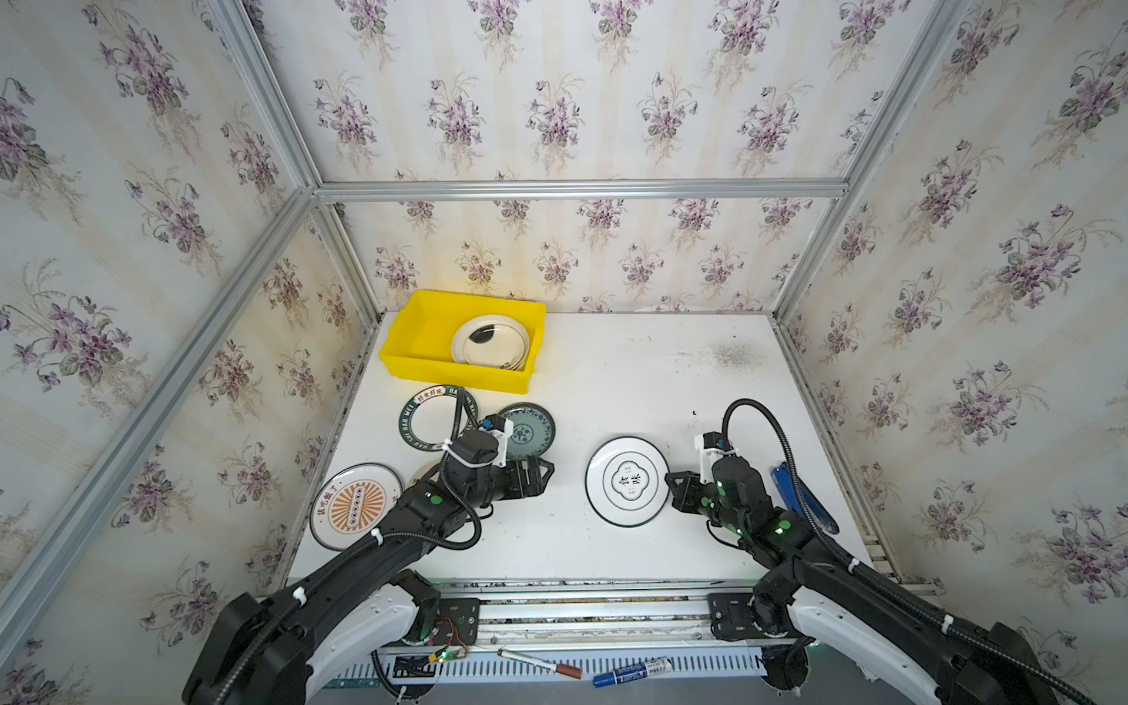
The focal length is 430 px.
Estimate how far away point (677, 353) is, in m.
1.154
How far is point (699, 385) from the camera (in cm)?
110.4
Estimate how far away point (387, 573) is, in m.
0.517
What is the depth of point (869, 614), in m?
0.505
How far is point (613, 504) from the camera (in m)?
0.874
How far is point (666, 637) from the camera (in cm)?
73.4
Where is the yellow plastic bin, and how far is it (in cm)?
(477, 342), 110.9 cm
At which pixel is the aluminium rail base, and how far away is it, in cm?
(482, 633), 73.1 cm
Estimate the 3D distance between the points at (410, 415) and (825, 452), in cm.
95.8
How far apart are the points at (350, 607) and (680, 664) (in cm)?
53.9
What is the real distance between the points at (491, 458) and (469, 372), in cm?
45.6
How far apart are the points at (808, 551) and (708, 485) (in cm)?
18.7
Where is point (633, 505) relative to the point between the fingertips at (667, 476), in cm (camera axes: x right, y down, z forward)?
-6.4, 6.1, 1.1
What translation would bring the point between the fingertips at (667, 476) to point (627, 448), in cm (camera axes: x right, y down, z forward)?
-6.8, -4.0, 6.5
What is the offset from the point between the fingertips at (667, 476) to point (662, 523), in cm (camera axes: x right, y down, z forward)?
-0.3, 10.1, 2.1
